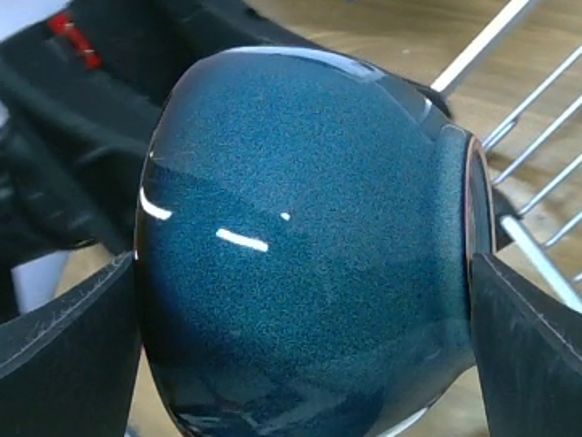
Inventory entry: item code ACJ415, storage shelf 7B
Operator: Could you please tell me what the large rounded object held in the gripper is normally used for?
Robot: Holding food or drink
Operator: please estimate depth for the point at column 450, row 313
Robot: Approx. 5 in
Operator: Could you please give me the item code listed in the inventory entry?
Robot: ACJ415
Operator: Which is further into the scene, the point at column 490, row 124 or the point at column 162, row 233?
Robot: The point at column 490, row 124
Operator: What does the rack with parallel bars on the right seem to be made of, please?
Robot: Metal wire
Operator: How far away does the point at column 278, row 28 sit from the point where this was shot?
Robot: Approx. 9 in
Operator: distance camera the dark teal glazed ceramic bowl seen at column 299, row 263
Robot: Approx. 5 in
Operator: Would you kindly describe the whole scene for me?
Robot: A glossy dark teal vessel is held between two dark gripper fingers and fills most of the view. Behind it on the right is a rack of pale metal bars, and on the left are blurry black items with a small red detail. The surface beneath is light brown and looks like wood.
